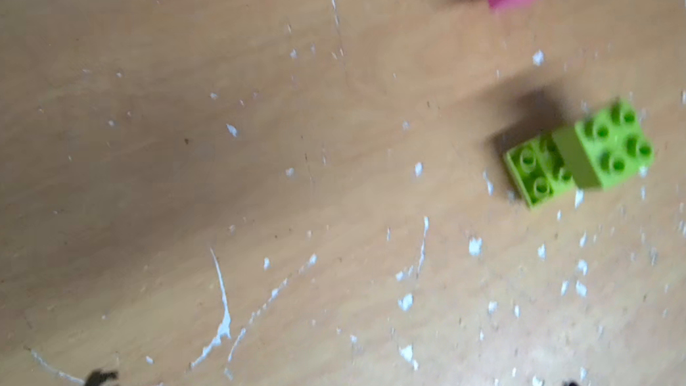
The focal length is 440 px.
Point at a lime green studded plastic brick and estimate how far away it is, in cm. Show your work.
Location: (603, 146)
Edges: (590, 118), (620, 182)
Span in pixels = sqrt((620 - 590)**2 + (182 - 118)**2) = 71 px
True span ~ 3.1 cm
Distance from the camera = focal length * true span / span in pixels = 440 * 3.1 / 71 = 19.2 cm
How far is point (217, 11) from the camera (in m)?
0.253
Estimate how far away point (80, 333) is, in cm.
22.3
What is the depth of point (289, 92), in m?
0.252
